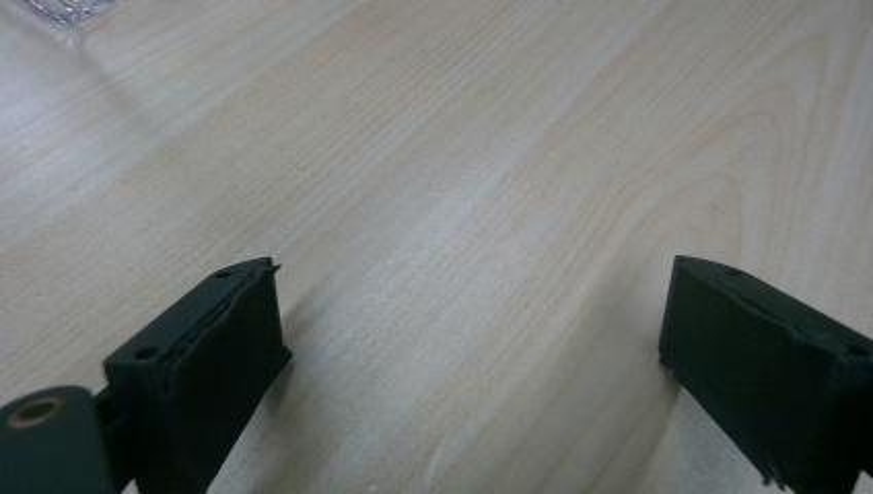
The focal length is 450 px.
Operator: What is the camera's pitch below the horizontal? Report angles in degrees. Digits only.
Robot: 64
